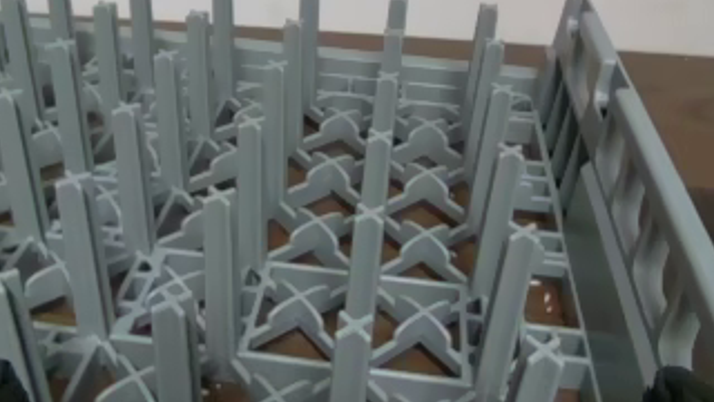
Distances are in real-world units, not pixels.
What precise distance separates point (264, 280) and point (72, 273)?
86 millimetres

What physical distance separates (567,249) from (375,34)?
305mm

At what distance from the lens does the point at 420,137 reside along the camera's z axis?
0.441 metres

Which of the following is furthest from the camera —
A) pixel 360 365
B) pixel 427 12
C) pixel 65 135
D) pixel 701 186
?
pixel 427 12

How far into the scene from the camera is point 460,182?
1.390 ft

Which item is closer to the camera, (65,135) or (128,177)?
(128,177)

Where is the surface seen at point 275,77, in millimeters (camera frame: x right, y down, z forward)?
(-42, -63, 366)

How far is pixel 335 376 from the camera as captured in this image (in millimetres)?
212

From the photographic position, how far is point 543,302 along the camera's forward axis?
34.7cm

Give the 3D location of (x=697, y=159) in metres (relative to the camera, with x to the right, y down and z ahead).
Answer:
(0.223, -0.028, 0.481)

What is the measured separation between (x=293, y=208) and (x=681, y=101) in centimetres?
32.9

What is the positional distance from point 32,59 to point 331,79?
7.69 inches

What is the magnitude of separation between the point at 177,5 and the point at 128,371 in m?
0.400

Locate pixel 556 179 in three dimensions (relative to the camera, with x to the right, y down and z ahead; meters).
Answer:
(0.111, -0.012, 0.410)

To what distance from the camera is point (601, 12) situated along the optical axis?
1.964 ft

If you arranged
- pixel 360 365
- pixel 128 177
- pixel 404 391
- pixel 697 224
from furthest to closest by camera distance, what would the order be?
pixel 128 177
pixel 404 391
pixel 697 224
pixel 360 365

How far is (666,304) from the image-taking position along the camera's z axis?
0.260m

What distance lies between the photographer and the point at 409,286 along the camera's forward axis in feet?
1.100

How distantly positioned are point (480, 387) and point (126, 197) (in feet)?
0.567

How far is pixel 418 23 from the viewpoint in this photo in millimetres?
605

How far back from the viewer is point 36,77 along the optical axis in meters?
0.458

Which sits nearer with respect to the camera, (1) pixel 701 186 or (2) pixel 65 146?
(2) pixel 65 146

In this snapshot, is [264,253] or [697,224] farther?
[264,253]
